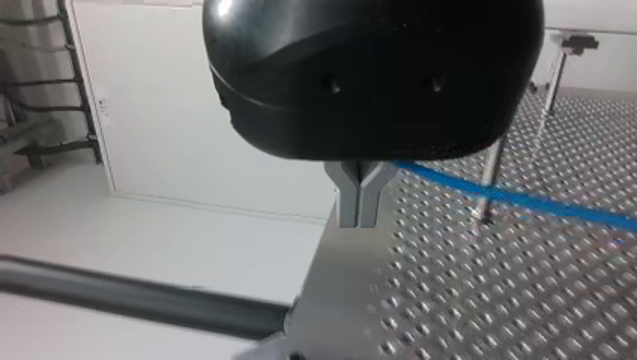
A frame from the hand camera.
Prompt: Point (275, 246) is how far from the camera? [millimetres] Roughly is fine.
Response: 1480 mm

Prompt: Point to a post, then give the depth in millimetres. If it isn't there, say "absent".
Response: (490, 179), 385 mm

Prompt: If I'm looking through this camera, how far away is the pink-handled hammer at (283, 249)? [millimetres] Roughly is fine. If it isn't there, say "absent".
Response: absent

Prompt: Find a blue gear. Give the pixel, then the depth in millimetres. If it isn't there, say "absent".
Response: absent

